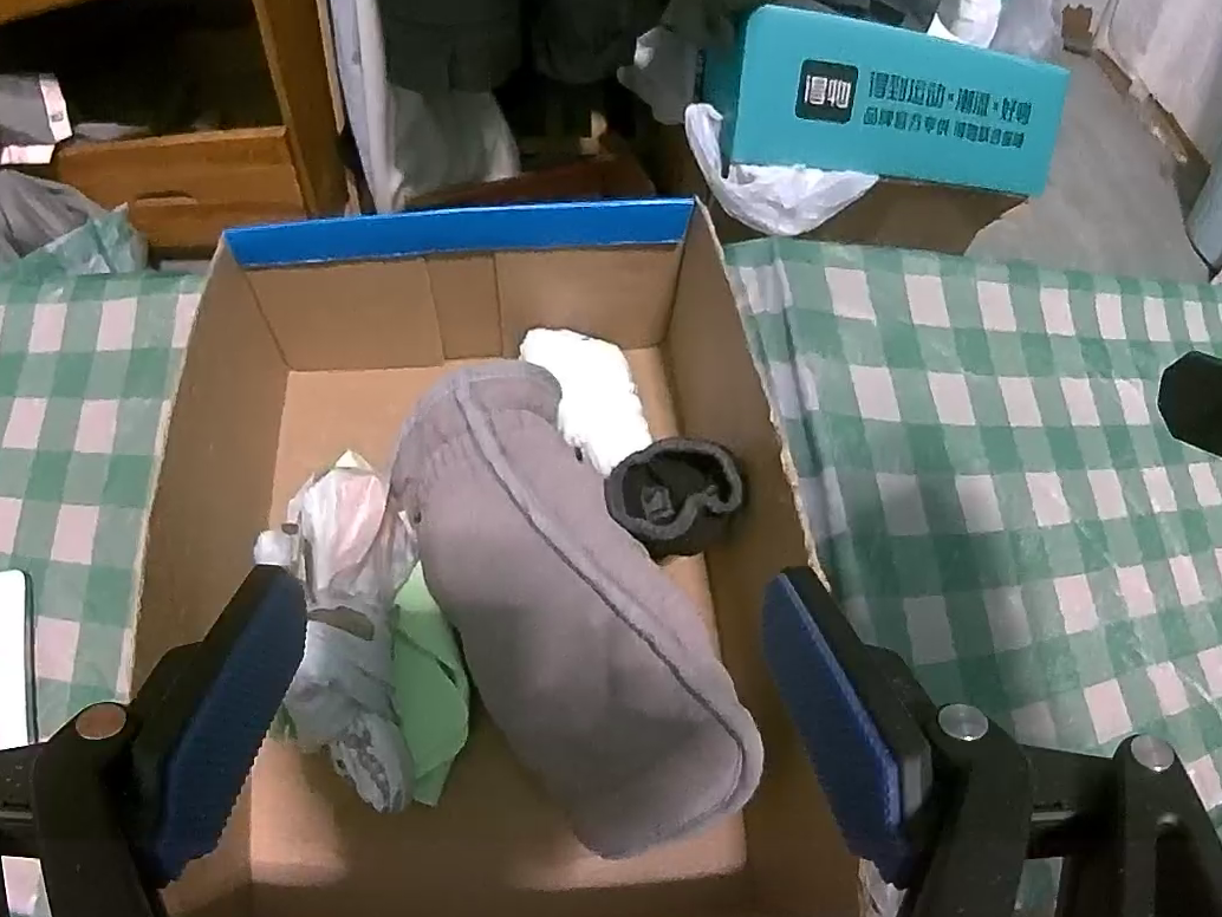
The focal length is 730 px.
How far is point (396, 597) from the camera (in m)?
0.295
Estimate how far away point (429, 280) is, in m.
0.347
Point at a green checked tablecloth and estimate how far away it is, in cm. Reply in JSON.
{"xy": [1005, 481], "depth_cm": 35.9}
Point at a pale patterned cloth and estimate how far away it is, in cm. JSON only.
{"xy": [345, 566], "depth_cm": 26.9}
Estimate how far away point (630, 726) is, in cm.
23.5
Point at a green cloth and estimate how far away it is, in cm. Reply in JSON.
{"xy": [429, 690], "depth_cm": 28.4}
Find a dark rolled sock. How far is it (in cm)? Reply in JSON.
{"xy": [677, 496], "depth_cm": 28.5}
